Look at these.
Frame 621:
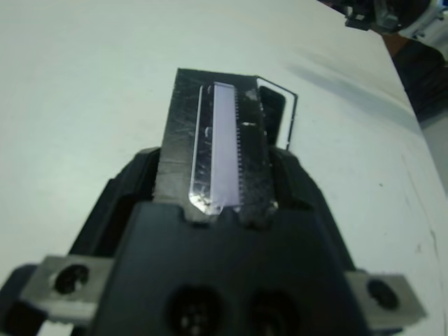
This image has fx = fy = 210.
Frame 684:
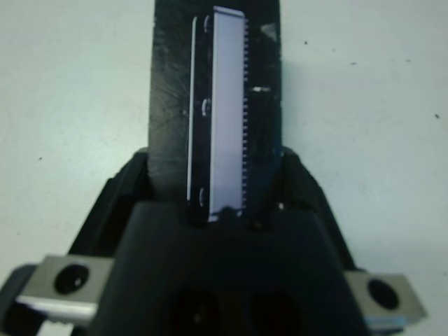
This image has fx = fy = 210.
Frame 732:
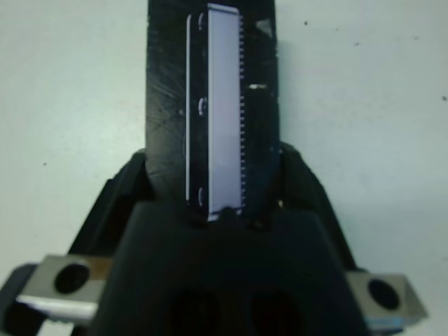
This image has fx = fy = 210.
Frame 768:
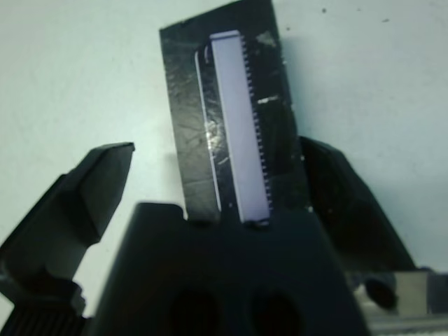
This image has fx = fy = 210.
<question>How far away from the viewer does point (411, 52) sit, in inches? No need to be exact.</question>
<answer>4 inches.</answer>
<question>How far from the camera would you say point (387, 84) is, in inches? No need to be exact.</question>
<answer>4 inches.</answer>
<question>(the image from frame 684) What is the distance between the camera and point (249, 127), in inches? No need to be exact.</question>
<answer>3 inches.</answer>
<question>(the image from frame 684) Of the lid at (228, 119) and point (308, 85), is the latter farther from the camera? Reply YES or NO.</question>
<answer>YES.</answer>
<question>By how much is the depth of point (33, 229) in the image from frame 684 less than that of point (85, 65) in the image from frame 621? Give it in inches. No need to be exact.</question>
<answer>3 inches.</answer>
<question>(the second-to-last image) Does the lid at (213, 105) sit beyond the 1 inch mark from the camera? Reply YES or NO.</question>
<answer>YES.</answer>
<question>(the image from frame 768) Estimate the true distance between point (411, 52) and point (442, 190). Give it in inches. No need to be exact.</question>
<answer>3 inches.</answer>
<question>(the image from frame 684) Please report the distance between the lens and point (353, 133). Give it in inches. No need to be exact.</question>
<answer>5 inches.</answer>
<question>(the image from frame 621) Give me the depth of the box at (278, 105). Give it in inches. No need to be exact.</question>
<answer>8 inches.</answer>
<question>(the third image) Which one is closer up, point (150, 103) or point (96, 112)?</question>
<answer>Point (150, 103).</answer>
